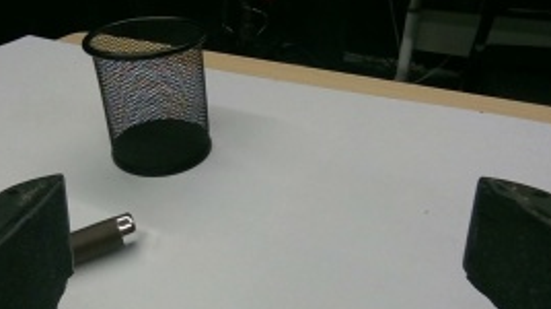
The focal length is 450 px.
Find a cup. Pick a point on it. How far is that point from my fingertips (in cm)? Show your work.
Where the fingertips would meet: pixel (262, 192), depth ~ 11.2 cm
Cup: pixel (147, 124), depth ~ 32.0 cm
Ahead = object depth - fingertip depth = 32.0 - 11.2 = 20.8 cm
Right of the fingertips ~ -6.6 cm
Down from the fingertips ~ -3.6 cm
Total distance = sqrt(ahead**2 + right**2 + down**2) = sqrt(20.8**2 + (-6.6)**2 + (-3.6)**2) = 22.1 cm
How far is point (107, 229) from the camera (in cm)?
26.6
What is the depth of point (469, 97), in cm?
46.8
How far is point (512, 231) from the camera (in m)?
0.076
